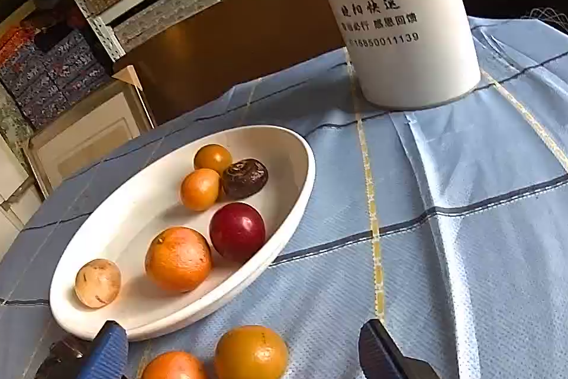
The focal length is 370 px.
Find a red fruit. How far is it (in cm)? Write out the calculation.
Location: (236, 231)
Endpoints: (216, 251), (257, 211)
Size in pixels = sqrt((257 - 216)**2 + (251 - 211)**2) = 57 px
Real size ~ 3.8 cm
Distance = focal length * real size / size in pixels = 370 * 3.8 / 57 = 24.7 cm
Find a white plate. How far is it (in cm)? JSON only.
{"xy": [124, 217], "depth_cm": 38.6}
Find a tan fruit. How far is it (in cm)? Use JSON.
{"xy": [97, 283], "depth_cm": 27.3}
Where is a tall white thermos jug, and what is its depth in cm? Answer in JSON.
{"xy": [396, 3], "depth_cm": 25.1}
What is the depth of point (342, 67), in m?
0.463
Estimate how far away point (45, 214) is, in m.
0.604
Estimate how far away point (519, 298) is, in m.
0.144
